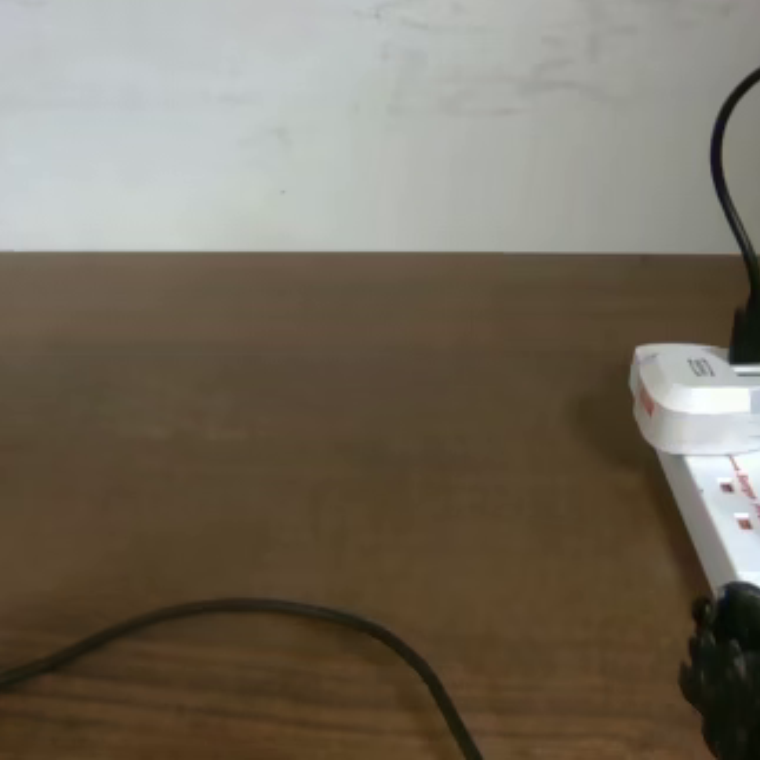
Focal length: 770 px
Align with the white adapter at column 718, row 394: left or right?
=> Right.
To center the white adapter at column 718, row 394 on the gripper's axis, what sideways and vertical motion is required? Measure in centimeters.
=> Right by 16.5 cm, then down by 9.5 cm.
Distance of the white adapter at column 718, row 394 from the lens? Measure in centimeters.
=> 34.0 cm.
